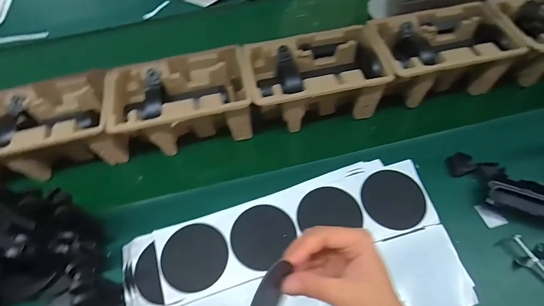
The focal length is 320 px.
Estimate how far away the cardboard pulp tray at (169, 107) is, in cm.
55.6
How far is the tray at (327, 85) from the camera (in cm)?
56.4
